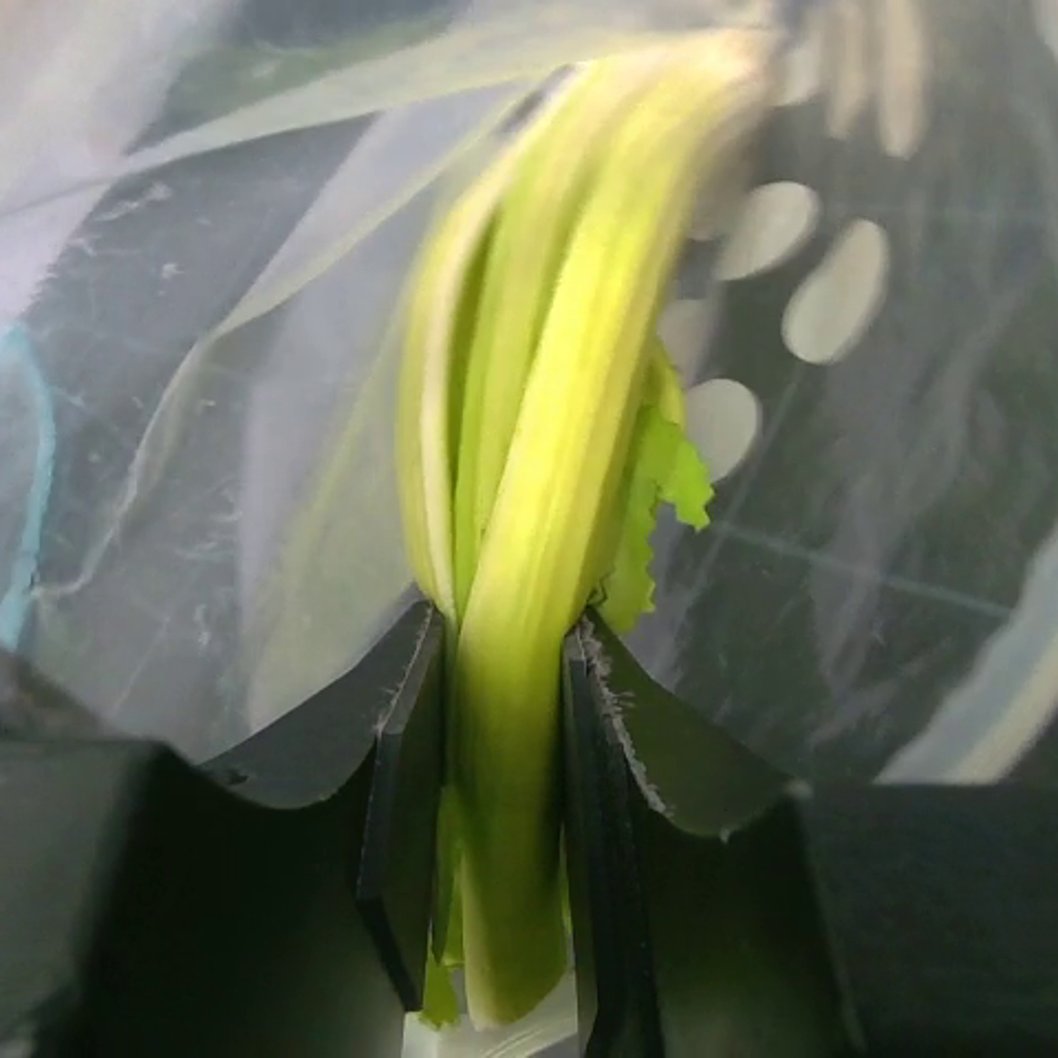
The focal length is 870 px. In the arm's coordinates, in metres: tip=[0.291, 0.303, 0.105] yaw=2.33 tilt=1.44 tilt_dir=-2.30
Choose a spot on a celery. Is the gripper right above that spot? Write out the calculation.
Celery: pixel (543, 446)
Where the gripper would land: (503, 631)
Error right in the image ≈ 0.026 m
Error up in the image ≈ 0.011 m
Image right, in the arm's axes = (cos(yaw), sin(yaw)) = (cos(2.33), sin(2.33)) = (-0.688, 0.725)
Image up, in the arm's axes = (-sin(yaw), cos(yaw)) = (-0.725, -0.688)
Move = error right · image right + error up · image up = 0.026 · (-0.688, 0.725) + 0.011 · (-0.725, -0.688) = (-0.026, 0.011) m
Target = tip + move = (0.291, 0.303) + (-0.026, 0.011) = (0.265, 0.314) m
Distance to move = √((-0.026)² + 0.011²) = 0.028 m
Lined up (within 0.02 m)? 0.028 ≥ 0.02, so no
